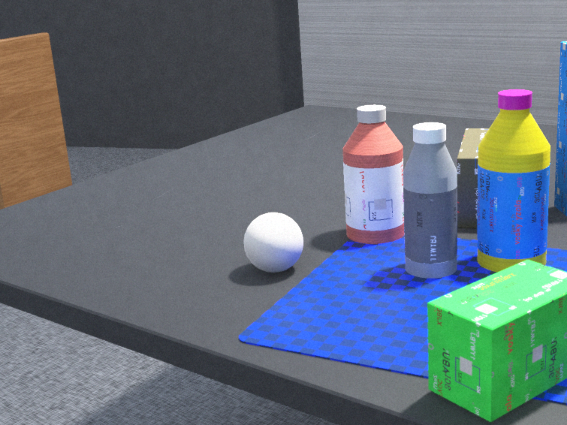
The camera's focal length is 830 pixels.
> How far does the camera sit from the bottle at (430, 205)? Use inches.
30.0 in
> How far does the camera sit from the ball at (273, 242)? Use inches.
31.3 in
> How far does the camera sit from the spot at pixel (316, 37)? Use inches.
61.2 in
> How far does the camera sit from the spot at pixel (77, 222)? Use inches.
40.2 in
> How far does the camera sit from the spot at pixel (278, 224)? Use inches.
31.6 in
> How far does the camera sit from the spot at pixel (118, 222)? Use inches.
39.8 in
